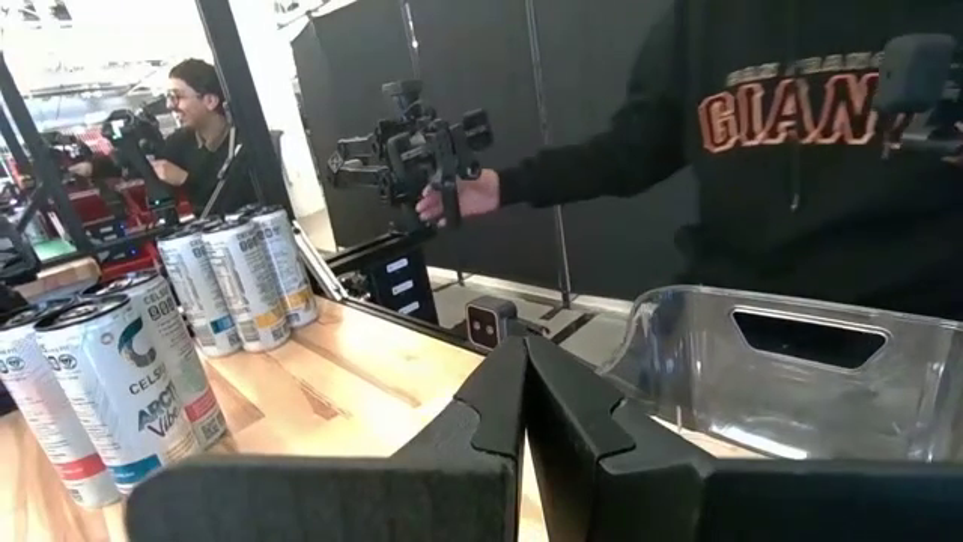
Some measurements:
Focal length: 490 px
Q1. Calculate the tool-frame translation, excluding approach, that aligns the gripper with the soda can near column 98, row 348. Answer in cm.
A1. You'd move 26.3 cm left and 9.7 cm down.

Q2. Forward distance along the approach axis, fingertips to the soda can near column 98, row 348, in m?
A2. 0.182 m ahead.

